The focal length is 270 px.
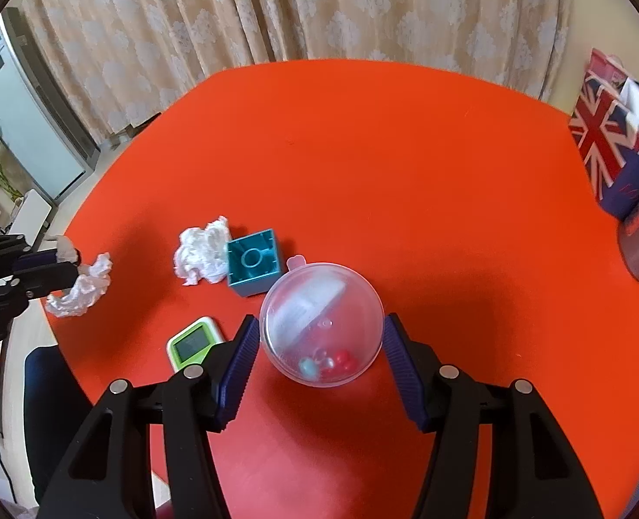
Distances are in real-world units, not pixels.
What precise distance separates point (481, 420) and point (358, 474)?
0.264 feet

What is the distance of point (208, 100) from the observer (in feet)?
1.10

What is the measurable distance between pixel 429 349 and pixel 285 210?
0.465 feet

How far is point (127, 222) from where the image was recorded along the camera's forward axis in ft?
0.74

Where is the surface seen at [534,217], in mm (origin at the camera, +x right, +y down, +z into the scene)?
(168, -32, 157)

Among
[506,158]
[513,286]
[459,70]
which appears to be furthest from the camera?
[459,70]

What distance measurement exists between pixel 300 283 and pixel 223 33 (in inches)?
48.57

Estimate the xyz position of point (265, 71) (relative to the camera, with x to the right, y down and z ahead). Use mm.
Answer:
(-88, -305, 353)

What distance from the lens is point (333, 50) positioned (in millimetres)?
830

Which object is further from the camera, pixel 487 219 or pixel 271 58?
pixel 271 58

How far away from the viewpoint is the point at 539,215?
0.16 m

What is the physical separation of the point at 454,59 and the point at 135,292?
1179 mm

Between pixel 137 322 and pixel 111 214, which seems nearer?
pixel 137 322

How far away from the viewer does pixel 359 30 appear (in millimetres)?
727

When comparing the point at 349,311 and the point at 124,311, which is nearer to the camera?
the point at 349,311

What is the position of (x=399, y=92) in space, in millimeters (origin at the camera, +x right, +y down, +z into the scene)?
(94, -195, 261)

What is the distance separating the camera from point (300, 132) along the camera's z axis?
24.2cm

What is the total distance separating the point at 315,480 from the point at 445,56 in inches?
47.09

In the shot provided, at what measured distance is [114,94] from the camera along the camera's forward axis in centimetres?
97.9

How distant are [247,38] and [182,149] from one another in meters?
0.90

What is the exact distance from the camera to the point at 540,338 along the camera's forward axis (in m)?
0.12

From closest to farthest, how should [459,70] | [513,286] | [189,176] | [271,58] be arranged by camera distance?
[513,286]
[189,176]
[459,70]
[271,58]

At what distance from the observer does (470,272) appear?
0.488 ft
